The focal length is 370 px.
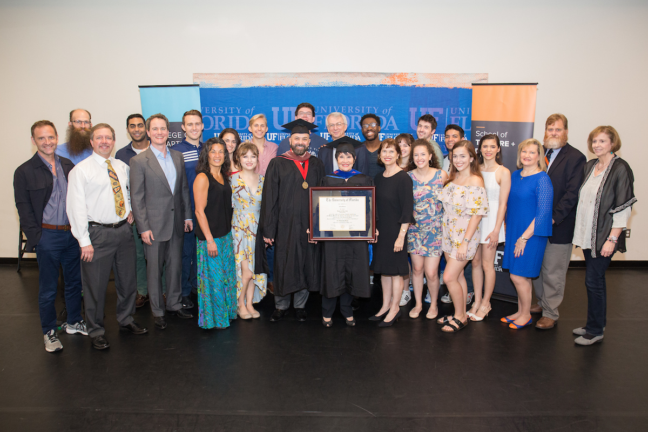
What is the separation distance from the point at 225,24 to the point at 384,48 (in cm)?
248

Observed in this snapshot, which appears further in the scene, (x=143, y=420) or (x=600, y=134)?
(x=600, y=134)

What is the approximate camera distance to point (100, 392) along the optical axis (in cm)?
272

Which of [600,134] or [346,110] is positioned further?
[346,110]

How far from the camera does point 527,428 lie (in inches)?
92.7

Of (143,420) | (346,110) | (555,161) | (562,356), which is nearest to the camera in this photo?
(143,420)

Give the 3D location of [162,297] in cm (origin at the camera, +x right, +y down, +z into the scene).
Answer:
(-169, 85, 387)

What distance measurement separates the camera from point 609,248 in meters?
3.20

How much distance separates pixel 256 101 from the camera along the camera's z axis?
5609 mm

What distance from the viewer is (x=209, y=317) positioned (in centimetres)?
366

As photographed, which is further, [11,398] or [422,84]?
[422,84]

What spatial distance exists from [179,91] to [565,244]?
529 cm

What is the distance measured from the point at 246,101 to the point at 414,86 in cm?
256

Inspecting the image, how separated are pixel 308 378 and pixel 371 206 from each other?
5.14 feet

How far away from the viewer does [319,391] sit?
8.91 ft

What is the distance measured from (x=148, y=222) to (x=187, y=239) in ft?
2.13

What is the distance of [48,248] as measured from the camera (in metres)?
3.35

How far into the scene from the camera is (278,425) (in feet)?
7.80

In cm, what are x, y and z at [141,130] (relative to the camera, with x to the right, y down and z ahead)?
(-219, -102, 445)

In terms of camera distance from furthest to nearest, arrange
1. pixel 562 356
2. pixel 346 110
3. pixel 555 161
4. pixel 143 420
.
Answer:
pixel 346 110
pixel 555 161
pixel 562 356
pixel 143 420

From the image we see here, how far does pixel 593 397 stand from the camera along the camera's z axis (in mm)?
2682

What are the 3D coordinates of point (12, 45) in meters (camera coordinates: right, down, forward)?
(-4.82, -2.65, 5.75)

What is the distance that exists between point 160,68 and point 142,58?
32 cm
